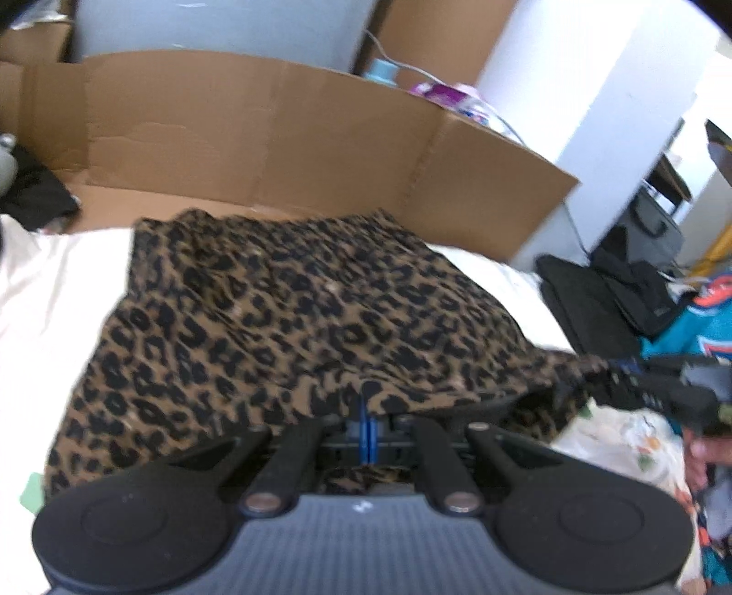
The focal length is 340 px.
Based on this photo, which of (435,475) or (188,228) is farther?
(188,228)

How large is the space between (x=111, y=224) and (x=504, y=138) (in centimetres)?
53.8

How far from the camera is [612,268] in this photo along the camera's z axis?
0.54 metres

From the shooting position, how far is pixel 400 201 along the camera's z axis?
0.46 meters

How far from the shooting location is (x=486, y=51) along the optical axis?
0.52 m

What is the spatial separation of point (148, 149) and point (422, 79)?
0.54 m

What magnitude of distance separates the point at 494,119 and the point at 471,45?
0.964 feet

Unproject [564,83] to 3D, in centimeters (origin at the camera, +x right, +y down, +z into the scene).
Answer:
(32.2, -37.7, 36.1)

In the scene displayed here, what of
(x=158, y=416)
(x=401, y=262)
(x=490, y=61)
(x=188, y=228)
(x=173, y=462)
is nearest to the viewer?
(x=173, y=462)

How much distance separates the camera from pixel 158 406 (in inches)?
8.53

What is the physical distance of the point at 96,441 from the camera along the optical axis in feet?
0.56

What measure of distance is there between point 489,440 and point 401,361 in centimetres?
21.6

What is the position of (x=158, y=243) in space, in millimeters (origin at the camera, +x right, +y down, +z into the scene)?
(-185, -70, 258)

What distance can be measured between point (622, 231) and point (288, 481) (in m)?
0.92

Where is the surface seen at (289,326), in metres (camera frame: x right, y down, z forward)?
(-0.070, 0.006, 0.320)

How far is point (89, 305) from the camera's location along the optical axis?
0.825 feet

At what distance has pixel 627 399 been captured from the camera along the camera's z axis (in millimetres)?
375

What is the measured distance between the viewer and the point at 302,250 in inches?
14.01

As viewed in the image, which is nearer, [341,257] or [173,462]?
[173,462]

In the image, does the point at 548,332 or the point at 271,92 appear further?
the point at 548,332

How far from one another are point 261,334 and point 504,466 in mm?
263

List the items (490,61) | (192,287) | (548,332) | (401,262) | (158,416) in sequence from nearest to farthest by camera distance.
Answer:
(158,416) → (192,287) → (401,262) → (548,332) → (490,61)

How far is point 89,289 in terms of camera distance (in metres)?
0.26
